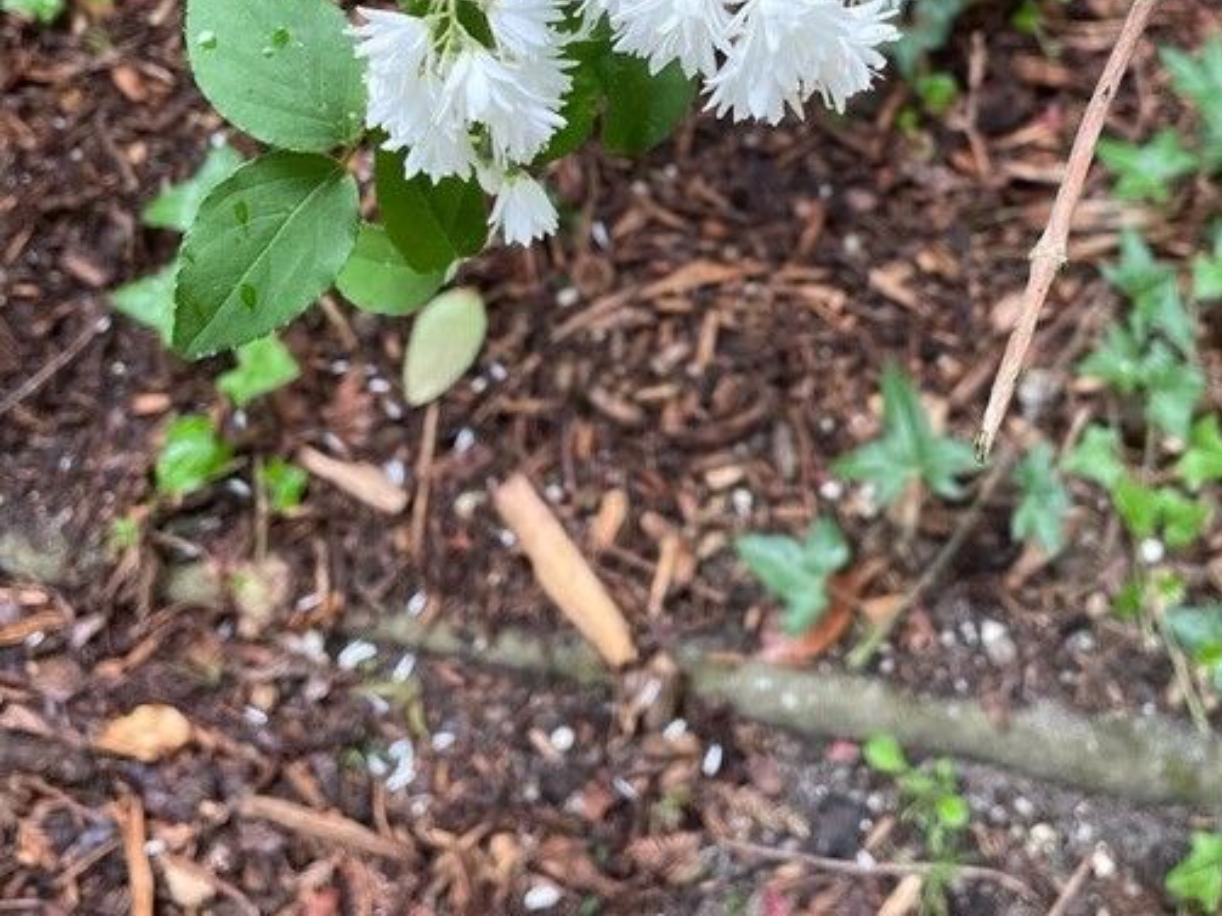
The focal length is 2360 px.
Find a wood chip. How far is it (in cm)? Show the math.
Location: (564, 572)
Edge pixels: (504, 484), (628, 662)
Size in pixels = sqrt((628 - 504)^2 + (662 - 484)^2) = 217 px
Physical size ≈ 7.8 cm
Depth = focal length * physical size / size in pixels = 2360 * 7.8 / 217 = 84.8 cm
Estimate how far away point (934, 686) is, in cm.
83.1
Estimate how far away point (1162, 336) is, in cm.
89.9
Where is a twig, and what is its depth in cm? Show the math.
Location: (878, 866)
Edge pixels: (717, 844), (1031, 890)
Size in pixels = sqrt((1031 - 717)^2 + (890 - 844)^2) = 317 px
Physical size ≈ 10.6 cm
Depth = focal length * physical size / size in pixels = 2360 * 10.6 / 317 = 78.9 cm
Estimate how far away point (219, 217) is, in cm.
45.5
